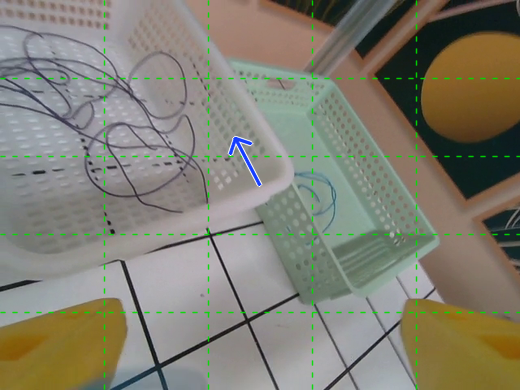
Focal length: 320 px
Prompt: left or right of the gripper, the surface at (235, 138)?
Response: left

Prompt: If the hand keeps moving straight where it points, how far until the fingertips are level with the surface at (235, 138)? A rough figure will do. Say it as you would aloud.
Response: twenty-eight centimetres

